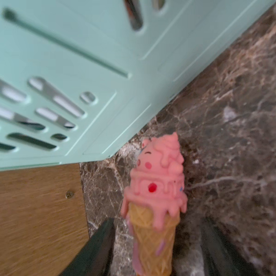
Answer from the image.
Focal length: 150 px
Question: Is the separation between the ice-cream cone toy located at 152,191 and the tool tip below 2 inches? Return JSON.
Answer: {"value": true}

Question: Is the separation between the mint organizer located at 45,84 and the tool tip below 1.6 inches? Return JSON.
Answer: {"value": false}

